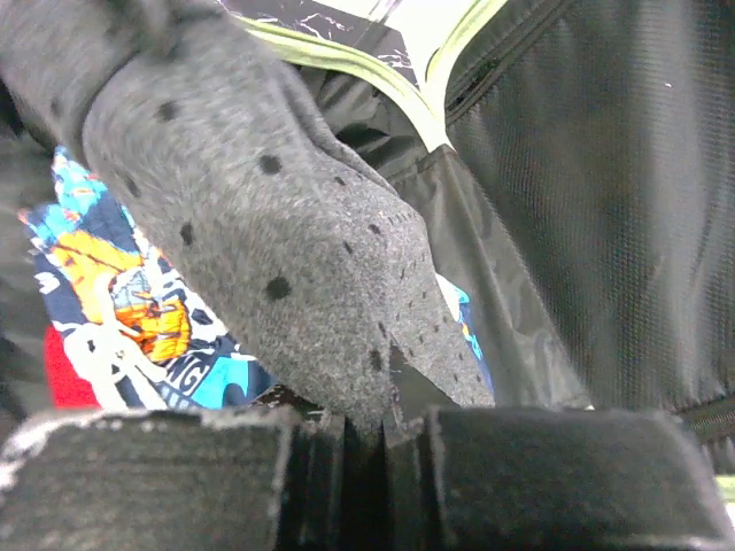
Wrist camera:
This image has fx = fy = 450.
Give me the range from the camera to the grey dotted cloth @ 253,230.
~7.8 centimetres.
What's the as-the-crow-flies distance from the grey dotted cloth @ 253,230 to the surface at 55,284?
~20.7 centimetres.
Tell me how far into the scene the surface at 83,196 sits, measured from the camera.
~23.1 centimetres.
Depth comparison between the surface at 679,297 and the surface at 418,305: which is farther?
The surface at 679,297.
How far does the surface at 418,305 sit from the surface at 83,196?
~18.2 centimetres.
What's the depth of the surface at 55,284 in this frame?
~22.8 centimetres.
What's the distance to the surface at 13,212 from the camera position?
~26.3 centimetres.
